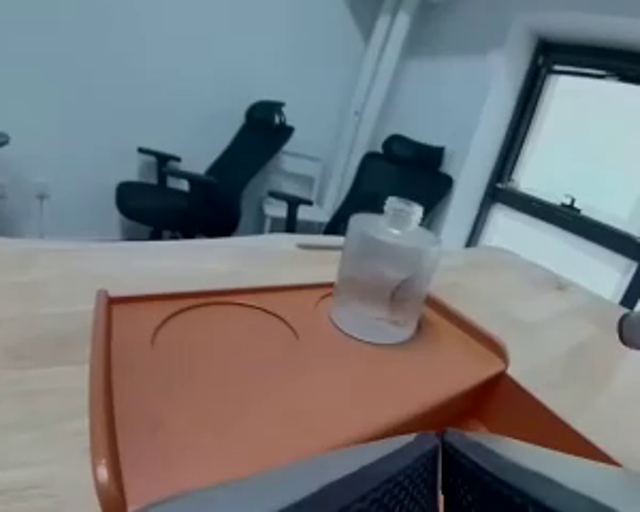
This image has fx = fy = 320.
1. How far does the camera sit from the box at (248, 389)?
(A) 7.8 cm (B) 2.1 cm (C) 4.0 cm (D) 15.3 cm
(D) 15.3 cm
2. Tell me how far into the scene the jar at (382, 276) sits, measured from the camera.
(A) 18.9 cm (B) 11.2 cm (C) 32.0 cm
(A) 18.9 cm
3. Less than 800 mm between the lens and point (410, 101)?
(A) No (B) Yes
(A) No
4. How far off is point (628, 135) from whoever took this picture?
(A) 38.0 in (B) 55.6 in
(A) 38.0 in
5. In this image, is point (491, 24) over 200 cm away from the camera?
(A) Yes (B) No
(B) No
